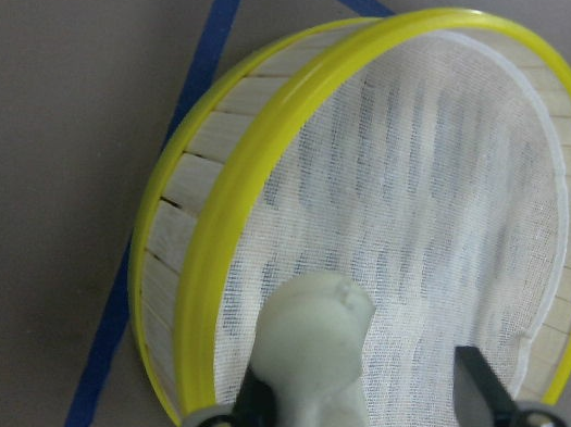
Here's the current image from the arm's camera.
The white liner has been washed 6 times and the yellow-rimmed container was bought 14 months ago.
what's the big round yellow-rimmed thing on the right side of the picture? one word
Basket

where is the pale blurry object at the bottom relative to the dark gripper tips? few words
Between the gripper tips

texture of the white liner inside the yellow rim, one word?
Woven

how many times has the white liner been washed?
The white liner has been washed 6 times.

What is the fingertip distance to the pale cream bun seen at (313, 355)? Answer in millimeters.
~30 millimetres.

